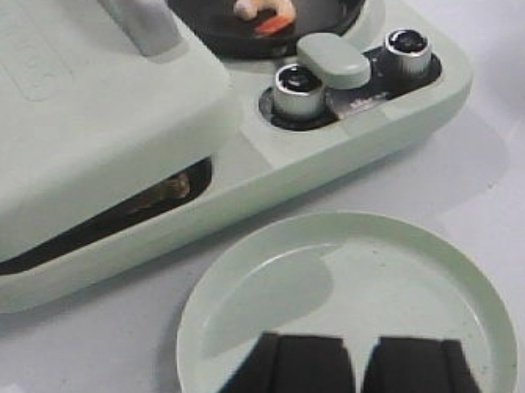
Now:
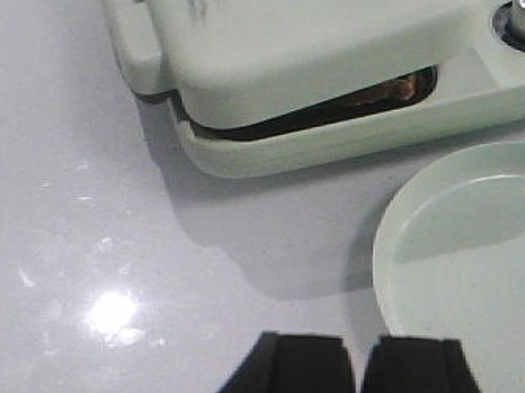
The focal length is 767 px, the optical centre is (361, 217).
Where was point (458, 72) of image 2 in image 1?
[231, 161]
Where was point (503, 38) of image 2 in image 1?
[271, 120]
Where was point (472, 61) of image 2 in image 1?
[243, 148]
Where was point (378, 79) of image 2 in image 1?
[145, 184]
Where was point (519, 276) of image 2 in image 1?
hidden
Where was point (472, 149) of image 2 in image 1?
[262, 230]
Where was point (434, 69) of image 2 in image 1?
[207, 162]
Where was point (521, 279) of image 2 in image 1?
hidden
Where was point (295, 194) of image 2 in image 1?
[91, 312]
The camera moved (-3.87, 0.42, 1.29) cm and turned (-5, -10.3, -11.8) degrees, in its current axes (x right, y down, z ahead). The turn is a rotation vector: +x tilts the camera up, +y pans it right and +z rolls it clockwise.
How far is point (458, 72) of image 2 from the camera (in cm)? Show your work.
Same point in image 1: (231, 161)
Lens distortion: small
With the camera's turn undone = (231, 161) rotated by (5, 10.3, 11.8) degrees = (390, 83)
Shift in x = 390 − 458 = -68 px
Pixels from centre = 390 − 361 = 29 px
Depth = (focal length × move right − pixels from centre × move ahead) / shift = (767 × (-3.87) − 29 × 1.29) / (-68) = (-2968.29 − 37.41) / (-68) = -3005.7 / (-68) = 44.2 cm
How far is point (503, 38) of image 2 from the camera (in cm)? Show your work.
Same point in image 1: (271, 120)
Lens distortion: small
With the camera's turn undone = (271, 120) rotated by (5, 10.3, 11.8) degrees = (437, 49)
Shift in x = 437 − 503 = -66 px
Pixels from centre = 437 − 361 = 76 px
Depth = (focal length × move right − pixels from centre × move ahead) / shift = (767 × (-3.87) − 76 × 1.29) / (-66) = (-2968.29 − 98.04) / (-66) = -3066.33 / (-66) = 46.5 cm
